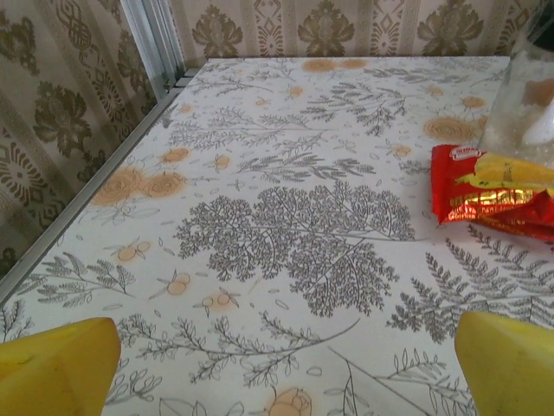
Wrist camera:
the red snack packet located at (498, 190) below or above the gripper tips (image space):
above
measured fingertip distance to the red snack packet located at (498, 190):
15.4 cm
